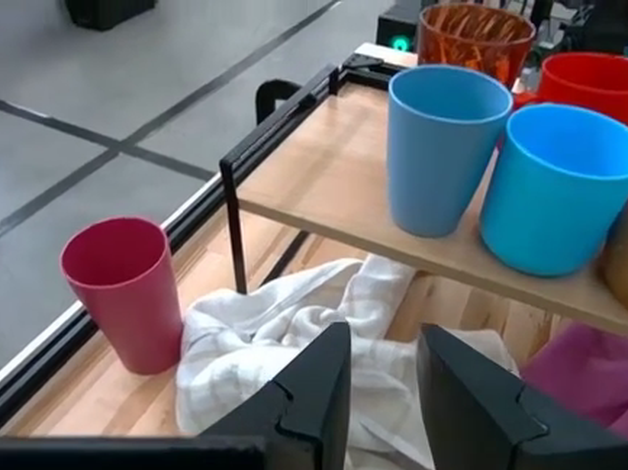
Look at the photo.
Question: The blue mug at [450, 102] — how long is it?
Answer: Around 11.8 centimetres long.

